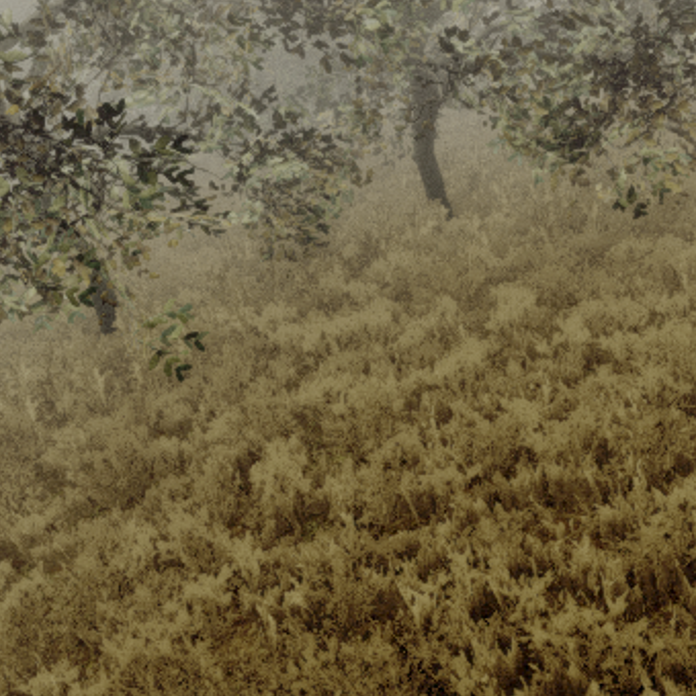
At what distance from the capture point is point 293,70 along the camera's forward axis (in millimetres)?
22934

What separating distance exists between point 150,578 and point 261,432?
168cm

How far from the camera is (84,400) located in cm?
862

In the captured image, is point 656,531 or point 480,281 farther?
point 480,281

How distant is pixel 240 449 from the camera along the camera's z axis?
6.72 metres

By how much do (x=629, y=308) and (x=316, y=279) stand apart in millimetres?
4835

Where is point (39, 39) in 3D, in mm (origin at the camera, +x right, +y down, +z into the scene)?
(-3074, -3161, 6869)

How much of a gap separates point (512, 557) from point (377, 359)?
3.50 metres

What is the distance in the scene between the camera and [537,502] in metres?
5.28

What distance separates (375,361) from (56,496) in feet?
11.8

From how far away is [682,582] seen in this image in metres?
4.06

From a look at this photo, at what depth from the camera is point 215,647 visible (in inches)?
199

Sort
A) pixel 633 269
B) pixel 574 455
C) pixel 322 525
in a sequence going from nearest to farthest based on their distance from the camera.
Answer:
pixel 574 455 < pixel 322 525 < pixel 633 269

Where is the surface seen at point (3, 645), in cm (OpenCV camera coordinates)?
(-224, 195, 503)

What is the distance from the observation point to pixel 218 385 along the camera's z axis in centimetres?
780

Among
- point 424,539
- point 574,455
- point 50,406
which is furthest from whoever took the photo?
point 50,406

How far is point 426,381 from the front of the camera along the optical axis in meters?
6.51

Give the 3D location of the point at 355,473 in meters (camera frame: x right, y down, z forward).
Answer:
(0.12, 1.14, 6.30)

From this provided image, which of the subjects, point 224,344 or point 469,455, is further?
point 224,344

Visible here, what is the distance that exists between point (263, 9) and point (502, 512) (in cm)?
684

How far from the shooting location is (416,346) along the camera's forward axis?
25.8ft

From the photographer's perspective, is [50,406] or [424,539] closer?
[424,539]

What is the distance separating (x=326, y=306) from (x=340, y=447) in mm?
3492
